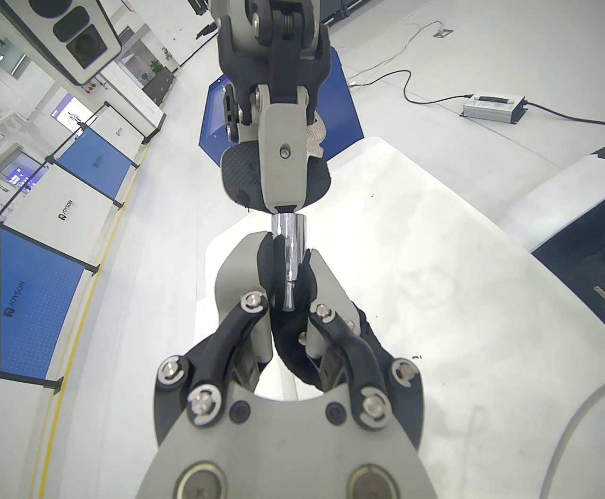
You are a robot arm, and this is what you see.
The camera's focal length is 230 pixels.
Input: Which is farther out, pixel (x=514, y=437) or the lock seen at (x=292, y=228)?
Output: Pixel (x=514, y=437).
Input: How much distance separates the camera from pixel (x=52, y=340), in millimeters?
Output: 2182 millimeters.
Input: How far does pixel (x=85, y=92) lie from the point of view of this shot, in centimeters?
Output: 431.5 centimeters.
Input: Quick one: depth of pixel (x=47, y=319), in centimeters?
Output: 222.3 centimeters.
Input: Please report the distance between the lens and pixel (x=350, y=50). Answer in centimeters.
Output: 243.3 centimeters.
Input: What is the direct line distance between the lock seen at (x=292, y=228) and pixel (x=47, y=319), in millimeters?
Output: 3414 millimeters.
